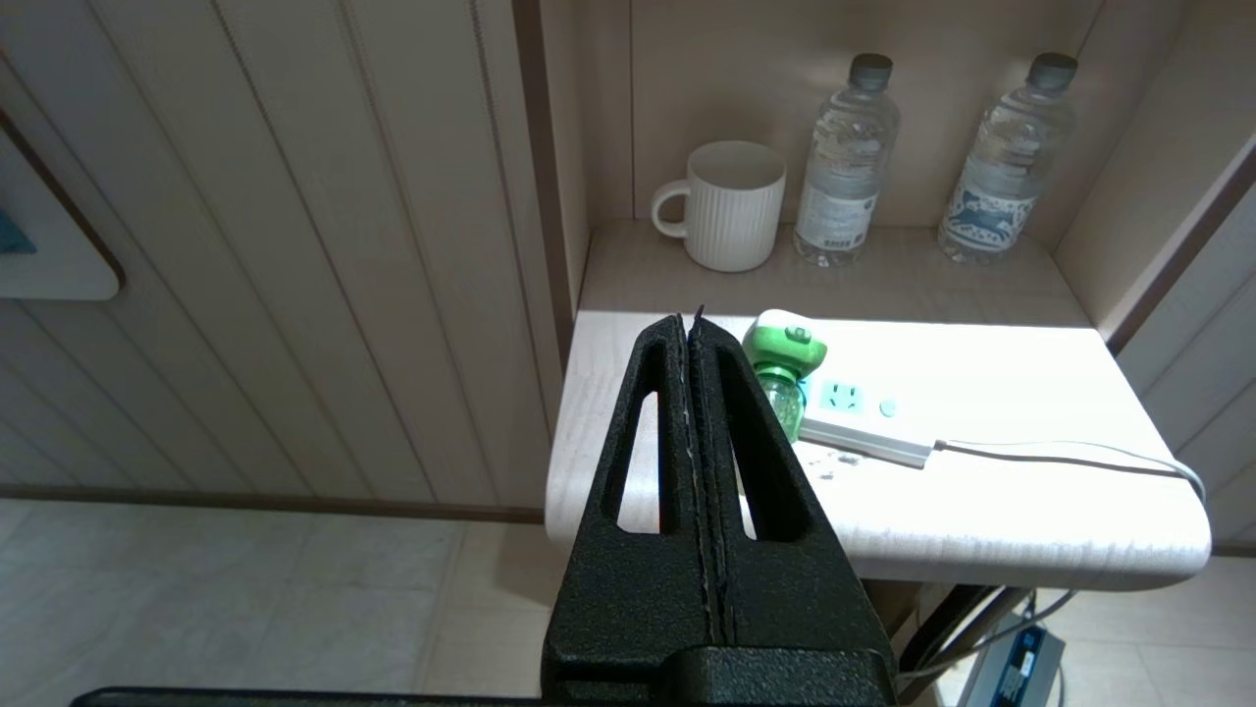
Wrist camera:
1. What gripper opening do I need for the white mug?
114 millimetres
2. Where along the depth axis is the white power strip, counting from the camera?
477 millimetres
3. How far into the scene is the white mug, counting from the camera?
575 millimetres
